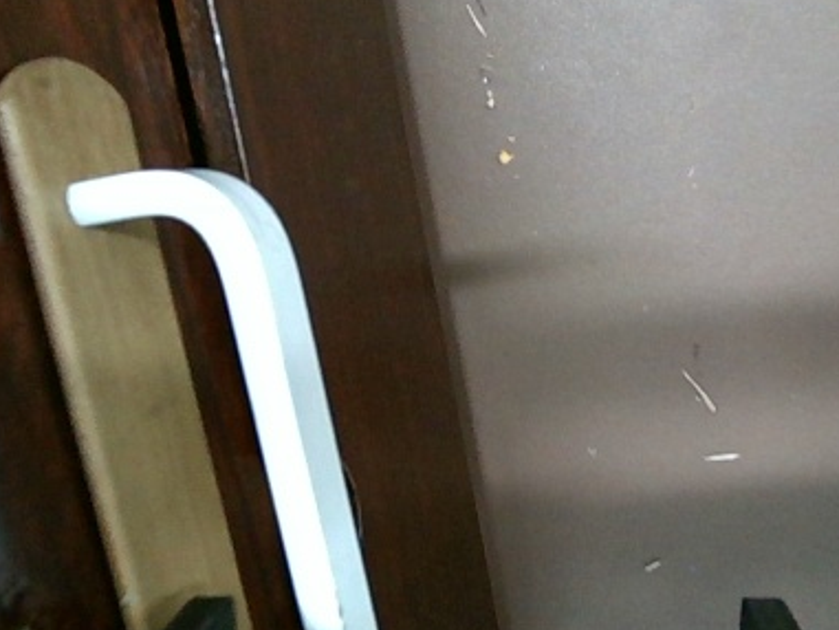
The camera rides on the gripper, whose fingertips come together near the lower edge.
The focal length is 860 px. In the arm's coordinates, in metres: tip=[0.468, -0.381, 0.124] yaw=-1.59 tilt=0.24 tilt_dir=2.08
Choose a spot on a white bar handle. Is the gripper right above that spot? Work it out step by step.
White bar handle: pixel (236, 221)
Where the gripper would land: (593, 399)
Offset right in the picture ≈ -0.032 m
Offset up in the picture ≈ 0.079 m
Picture right, in the arm's axes = (cos(yaw), sin(yaw)) = (cos(-1.59), sin(-1.59)) = (-0.019, -1.000)
Picture up, in the arm's axes = (-sin(yaw), cos(yaw)) = (1.000, -0.019)
Move = offset right * picture right + offset up * picture up = -0.032 * (-0.019, -1.000) + 0.079 * (1.000, -0.019) = (0.080, 0.030) m
New position = tip + move = (0.468, -0.381) + (0.080, 0.030) = (0.548, -0.351) m
Distance to move = sqrt(0.080^2 + 0.030^2) = 0.085 m
Lined up (within 0.02 m)? 0.085 >= 0.02, so no
